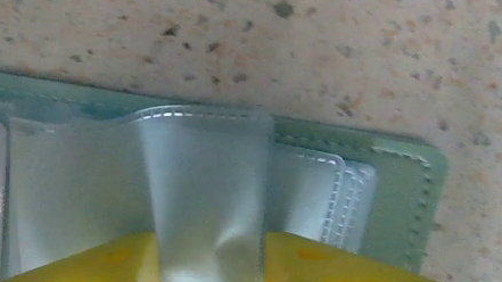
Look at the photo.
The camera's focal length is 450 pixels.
what's the side-to-side gap from the fingers to the card holder @ (401, 192)
=> The horizontal offset in the image from the tool tip to the card holder @ (401, 192) is 1.6 inches right.
Along the approach direction, how far is the card holder @ (401, 192) past the fingertips?
=> Ignoring sideways offset, the card holder @ (401, 192) is ahead of the fingertips along the approach axis by 0.3 inches.
